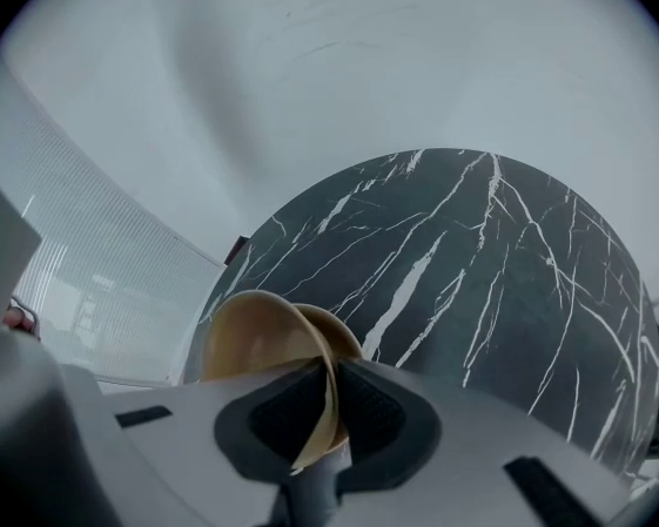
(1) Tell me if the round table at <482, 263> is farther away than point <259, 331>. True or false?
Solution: True.
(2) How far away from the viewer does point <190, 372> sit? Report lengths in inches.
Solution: 8.1
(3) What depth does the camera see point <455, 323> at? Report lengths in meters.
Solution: 0.149
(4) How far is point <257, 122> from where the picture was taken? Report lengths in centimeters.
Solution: 35.0
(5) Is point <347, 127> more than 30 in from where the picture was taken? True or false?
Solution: False.
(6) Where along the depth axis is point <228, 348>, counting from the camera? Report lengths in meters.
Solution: 0.132
